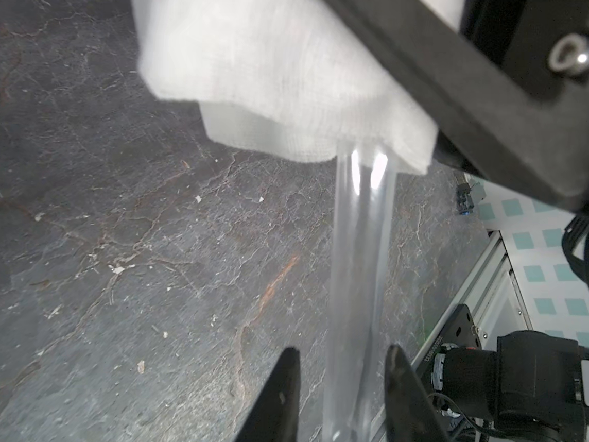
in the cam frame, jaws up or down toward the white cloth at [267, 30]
Judging by the wrist camera, the tool tip reaches alignment with the white cloth at [267, 30] by moving up.
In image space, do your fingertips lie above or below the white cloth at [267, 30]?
The fingertips appear below the white cloth at [267, 30] in the camera image.
